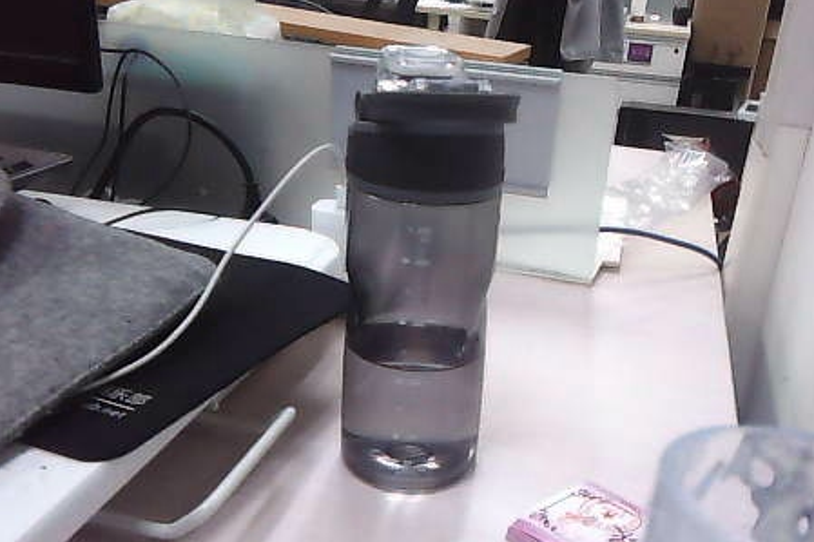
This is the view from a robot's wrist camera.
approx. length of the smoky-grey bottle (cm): 19.3
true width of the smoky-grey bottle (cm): 6.4
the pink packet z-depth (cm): 38.0
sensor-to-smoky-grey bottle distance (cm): 36.2
